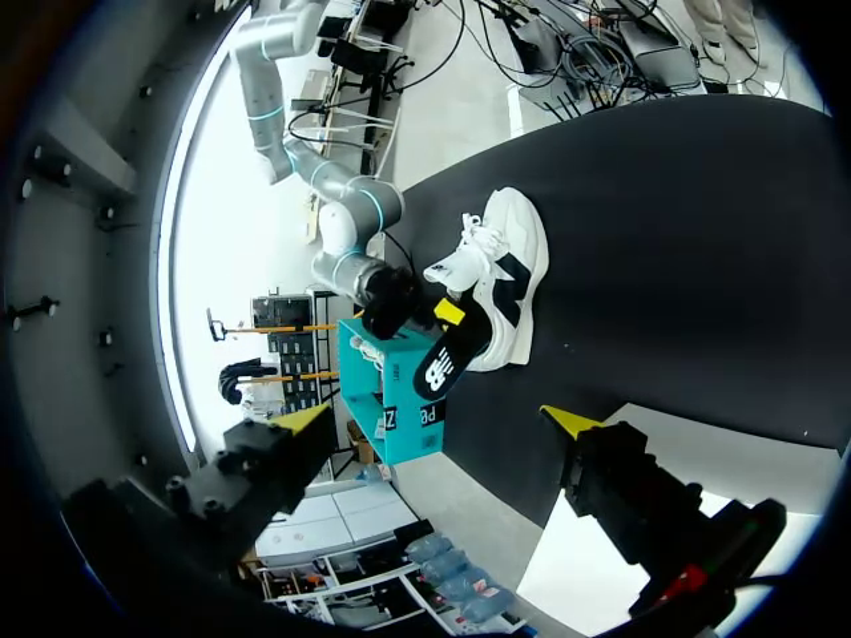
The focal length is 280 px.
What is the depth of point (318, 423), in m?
0.089
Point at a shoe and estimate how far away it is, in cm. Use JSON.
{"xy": [500, 258], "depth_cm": 38.8}
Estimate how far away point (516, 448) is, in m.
0.454
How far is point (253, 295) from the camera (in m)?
2.740
